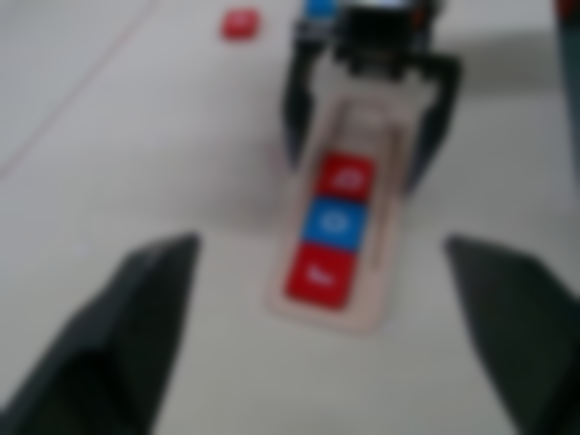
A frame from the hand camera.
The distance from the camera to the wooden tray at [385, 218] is 20.4 centimetres.
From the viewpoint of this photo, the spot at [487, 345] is 8.1 centimetres away.
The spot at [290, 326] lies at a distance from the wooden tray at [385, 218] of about 8.1 centimetres.
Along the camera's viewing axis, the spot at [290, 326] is 17.8 centimetres out.
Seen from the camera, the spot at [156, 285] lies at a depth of 7.2 centimetres.
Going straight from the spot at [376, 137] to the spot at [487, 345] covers 17.8 centimetres.
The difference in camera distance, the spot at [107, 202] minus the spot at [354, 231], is 3.1 centimetres.
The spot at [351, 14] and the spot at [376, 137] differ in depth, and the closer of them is the spot at [351, 14].
